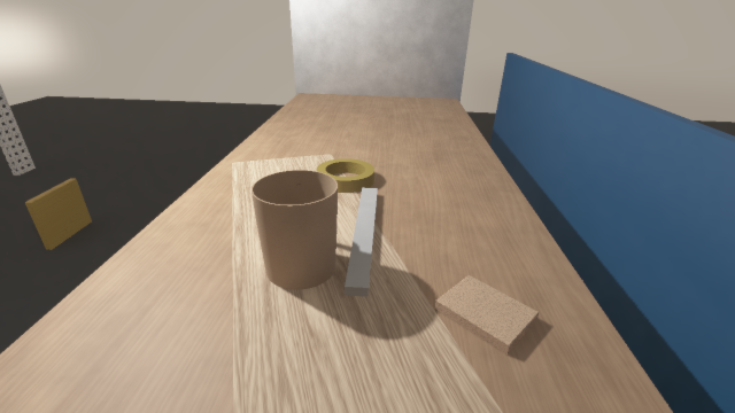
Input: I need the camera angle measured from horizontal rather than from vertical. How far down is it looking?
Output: ~28°.
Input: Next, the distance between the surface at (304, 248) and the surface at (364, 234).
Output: ~13.1 cm.
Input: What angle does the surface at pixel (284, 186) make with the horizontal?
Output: ~88°.
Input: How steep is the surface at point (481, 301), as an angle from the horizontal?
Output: ~0°.
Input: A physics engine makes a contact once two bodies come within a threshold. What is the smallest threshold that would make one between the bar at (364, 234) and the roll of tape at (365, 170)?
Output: ~1.2 cm.
